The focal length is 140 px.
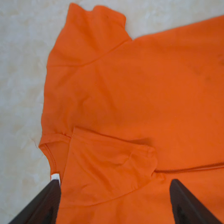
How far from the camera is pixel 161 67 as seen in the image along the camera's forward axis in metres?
0.233

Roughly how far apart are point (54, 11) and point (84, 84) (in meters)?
0.164

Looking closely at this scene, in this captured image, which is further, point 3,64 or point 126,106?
point 3,64

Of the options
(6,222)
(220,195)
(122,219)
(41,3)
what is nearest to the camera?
(220,195)

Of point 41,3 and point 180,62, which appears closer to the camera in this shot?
point 180,62

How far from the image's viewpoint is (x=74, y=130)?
0.258 metres

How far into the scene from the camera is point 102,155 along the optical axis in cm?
24.6

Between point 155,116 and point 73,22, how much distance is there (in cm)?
23.2

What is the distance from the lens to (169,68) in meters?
0.231

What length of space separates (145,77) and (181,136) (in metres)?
0.108

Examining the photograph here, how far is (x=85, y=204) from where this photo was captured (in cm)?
24.8

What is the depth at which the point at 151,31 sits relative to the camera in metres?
0.247

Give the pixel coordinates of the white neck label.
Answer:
[55, 177]

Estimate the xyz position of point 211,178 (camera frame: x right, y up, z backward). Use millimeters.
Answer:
(148, -93, -208)

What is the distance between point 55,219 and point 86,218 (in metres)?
0.189

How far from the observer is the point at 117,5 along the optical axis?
0.264 meters

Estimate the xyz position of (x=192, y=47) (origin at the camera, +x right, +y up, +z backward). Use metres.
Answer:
(0.134, 0.100, -0.227)

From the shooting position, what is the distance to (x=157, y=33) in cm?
24.4
